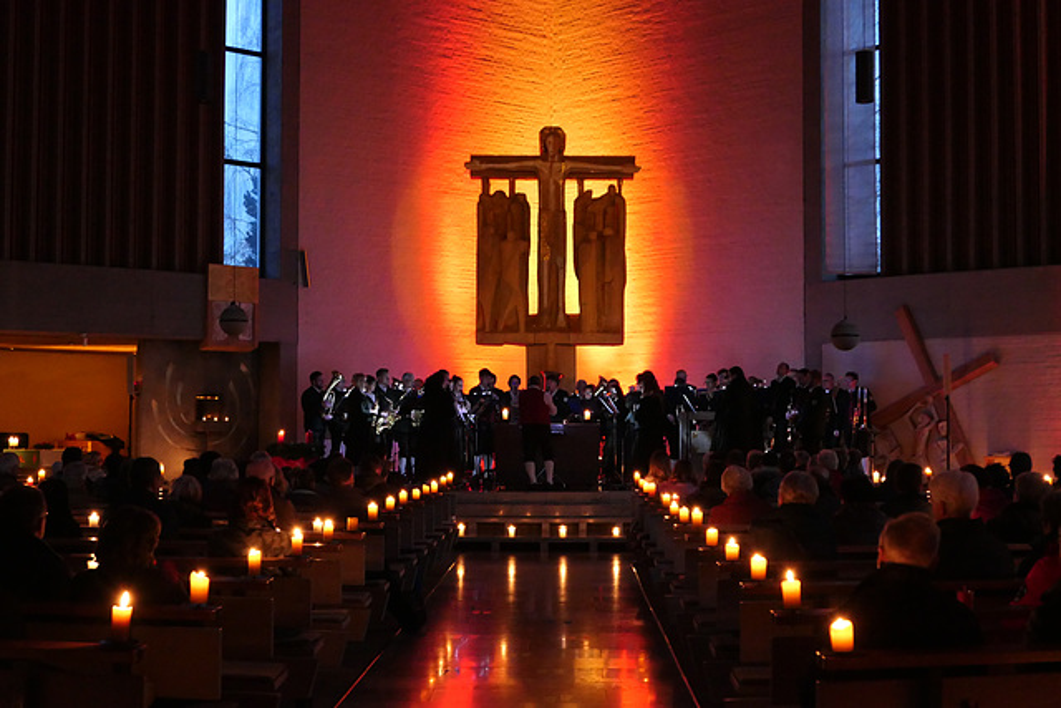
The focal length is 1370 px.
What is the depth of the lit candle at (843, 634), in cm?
358.4
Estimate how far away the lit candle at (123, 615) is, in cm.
386.9
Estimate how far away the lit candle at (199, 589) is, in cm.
465.6
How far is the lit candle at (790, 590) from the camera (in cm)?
455.9
